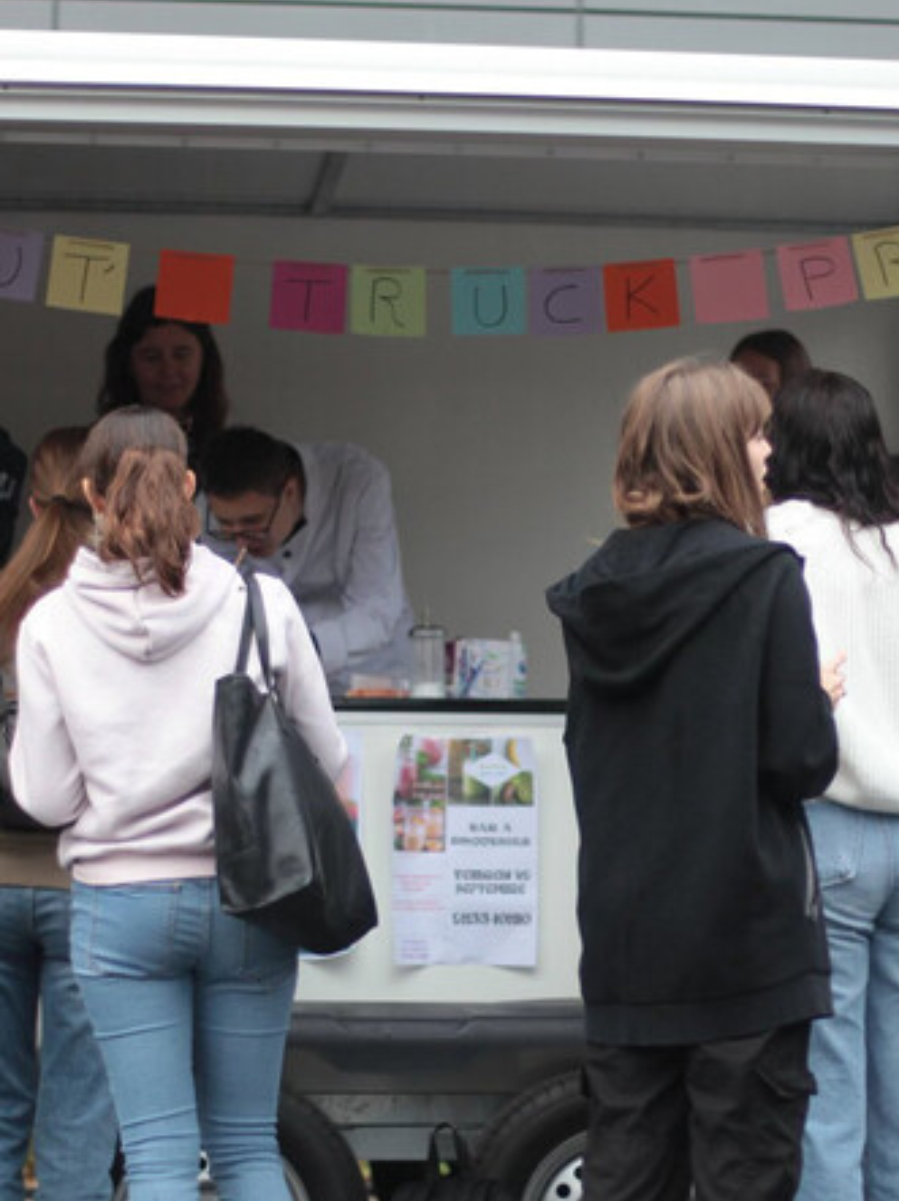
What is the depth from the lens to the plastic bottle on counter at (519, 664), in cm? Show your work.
Edge pixels: (517, 631), (521, 699)
Physical size across the line of sight ~ 18.4 cm
Size in pixels = sqrt((521 - 517)**2 + (699 - 631)**2) = 68 px
Focal length ~ 2640 px
Depth = focal length * physical size / size in pixels = 2640 * 18.4 / 68 = 714.4 cm
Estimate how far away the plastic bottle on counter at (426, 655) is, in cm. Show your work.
Edge pixels: (429, 622), (428, 698)
Physical size across the line of sight ~ 20.3 cm
Size in pixels = sqrt((429 - 428)**2 + (698 - 622)**2) = 76 px
Depth = focal length * physical size / size in pixels = 2640 * 20.3 / 76 = 705.2 cm
